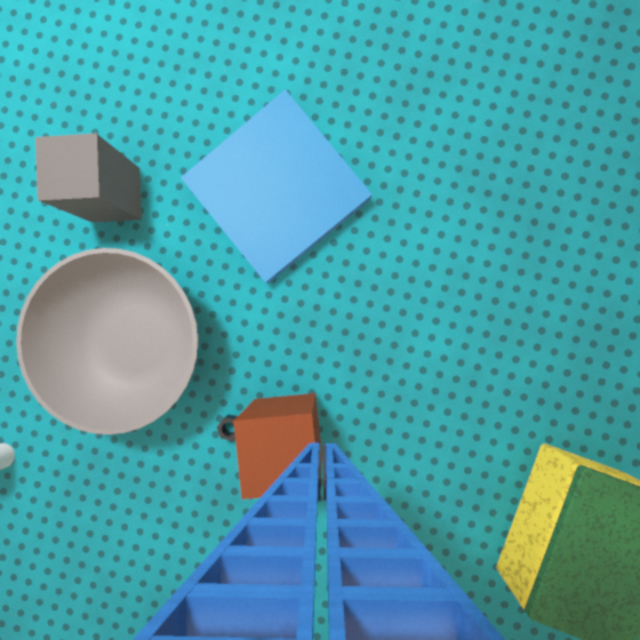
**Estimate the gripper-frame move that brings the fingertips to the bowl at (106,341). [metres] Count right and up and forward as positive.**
[-0.169, 0.043, 0.087]

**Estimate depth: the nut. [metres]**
0.217

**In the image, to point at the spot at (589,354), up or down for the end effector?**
up

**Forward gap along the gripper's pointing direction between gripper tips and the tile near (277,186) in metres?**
0.082

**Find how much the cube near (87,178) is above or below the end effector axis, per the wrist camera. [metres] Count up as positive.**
0.152

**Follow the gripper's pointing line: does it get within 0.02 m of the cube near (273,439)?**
no

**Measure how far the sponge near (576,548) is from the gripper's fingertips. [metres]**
0.182

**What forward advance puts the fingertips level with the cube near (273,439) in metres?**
0.037

